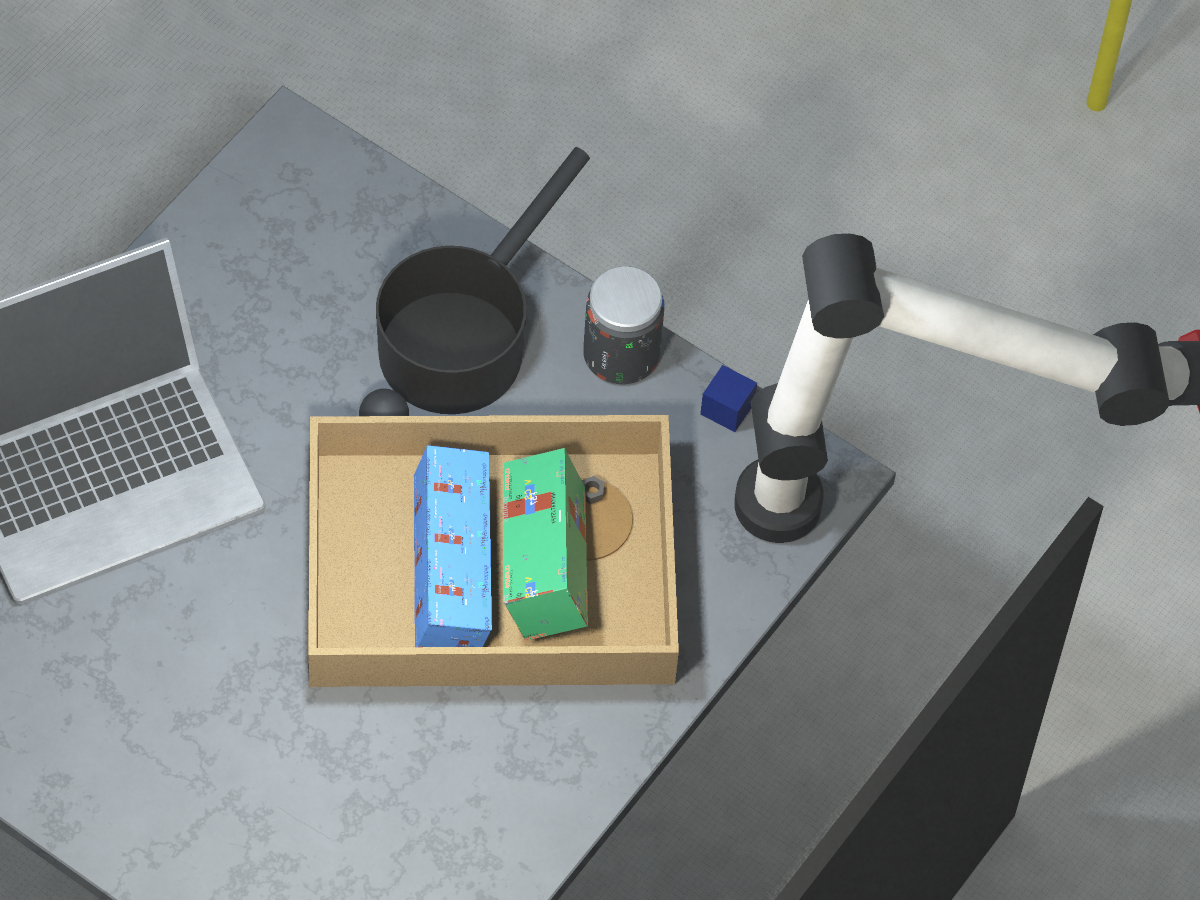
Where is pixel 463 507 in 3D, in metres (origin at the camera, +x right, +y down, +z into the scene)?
(-0.150, 0.063, 4.617)

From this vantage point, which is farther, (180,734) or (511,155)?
(511,155)

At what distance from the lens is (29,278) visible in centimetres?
555.6

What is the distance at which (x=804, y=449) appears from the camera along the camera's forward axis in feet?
14.87

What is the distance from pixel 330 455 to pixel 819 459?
56.9cm

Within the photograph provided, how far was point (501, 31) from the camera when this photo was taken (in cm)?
579.2

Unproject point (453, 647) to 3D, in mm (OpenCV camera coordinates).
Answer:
(-158, 213, 4527)

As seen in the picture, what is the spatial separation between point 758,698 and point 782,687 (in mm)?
35

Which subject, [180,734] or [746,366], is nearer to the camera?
[180,734]

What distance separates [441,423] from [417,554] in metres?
0.15

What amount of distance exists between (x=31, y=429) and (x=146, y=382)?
0.14m

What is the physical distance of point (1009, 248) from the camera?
222.10 inches

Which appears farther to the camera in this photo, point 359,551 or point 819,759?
point 819,759

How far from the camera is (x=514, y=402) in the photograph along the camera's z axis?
4776 mm

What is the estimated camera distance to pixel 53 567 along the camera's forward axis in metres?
4.63

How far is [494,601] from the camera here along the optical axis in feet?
15.22

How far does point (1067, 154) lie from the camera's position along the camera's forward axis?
572.3cm
